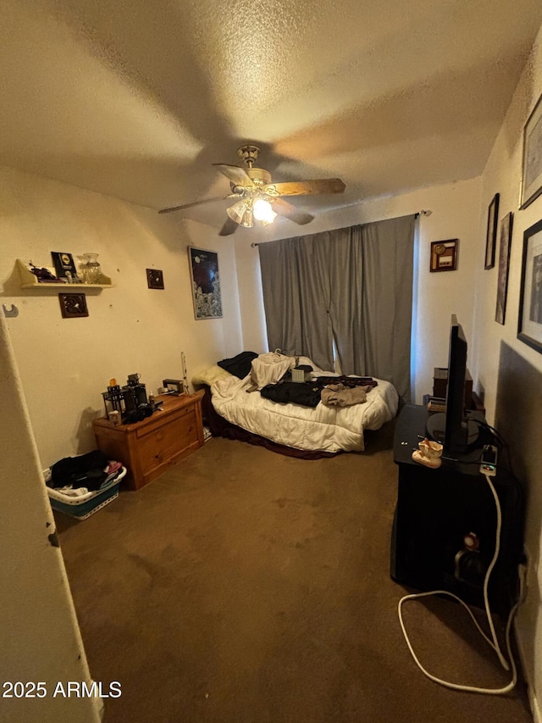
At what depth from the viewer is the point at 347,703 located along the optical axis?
1.07 m

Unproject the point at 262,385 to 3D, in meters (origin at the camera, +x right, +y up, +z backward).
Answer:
(-0.10, -0.25, -3.25)

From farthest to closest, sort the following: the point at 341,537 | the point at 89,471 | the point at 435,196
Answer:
1. the point at 435,196
2. the point at 89,471
3. the point at 341,537

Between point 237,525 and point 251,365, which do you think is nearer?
point 237,525

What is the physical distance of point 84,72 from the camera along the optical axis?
1.28 metres

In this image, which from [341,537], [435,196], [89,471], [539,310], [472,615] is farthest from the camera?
[435,196]

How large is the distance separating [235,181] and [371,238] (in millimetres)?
1791

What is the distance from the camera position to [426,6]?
1.07m

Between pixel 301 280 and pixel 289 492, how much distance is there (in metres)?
2.39

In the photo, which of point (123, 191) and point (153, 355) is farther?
point (153, 355)

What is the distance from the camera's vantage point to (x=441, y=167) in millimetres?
2424

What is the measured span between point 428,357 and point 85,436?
11.0 ft

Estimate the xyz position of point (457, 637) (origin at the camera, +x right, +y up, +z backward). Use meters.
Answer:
(0.77, -1.14, -1.25)

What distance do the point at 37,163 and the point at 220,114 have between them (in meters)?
1.34

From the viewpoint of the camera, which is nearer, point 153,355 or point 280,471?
point 280,471

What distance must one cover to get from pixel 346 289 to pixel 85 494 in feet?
9.89

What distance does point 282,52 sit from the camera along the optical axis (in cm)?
124

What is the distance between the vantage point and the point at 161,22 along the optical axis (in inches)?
42.9

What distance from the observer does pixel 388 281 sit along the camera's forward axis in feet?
10.4

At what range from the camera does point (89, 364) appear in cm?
254

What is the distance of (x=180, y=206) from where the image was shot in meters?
2.71

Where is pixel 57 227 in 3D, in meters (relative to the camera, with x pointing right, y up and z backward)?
(-1.62, 1.01, -2.29)

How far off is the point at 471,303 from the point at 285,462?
2.34m
